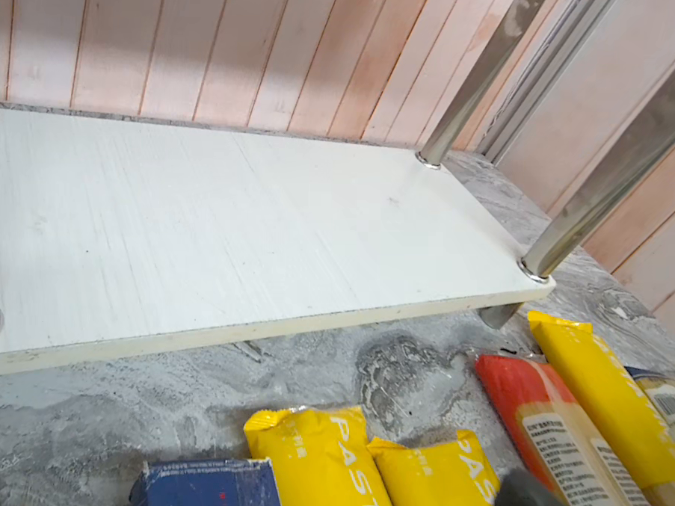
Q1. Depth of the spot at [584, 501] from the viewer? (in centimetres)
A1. 39.8 cm from the camera.

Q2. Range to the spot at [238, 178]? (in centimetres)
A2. Estimated at 39.4 cm.

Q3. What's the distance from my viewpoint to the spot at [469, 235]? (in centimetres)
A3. Depth: 50.3 cm.

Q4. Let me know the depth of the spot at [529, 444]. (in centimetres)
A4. 41.8 cm.

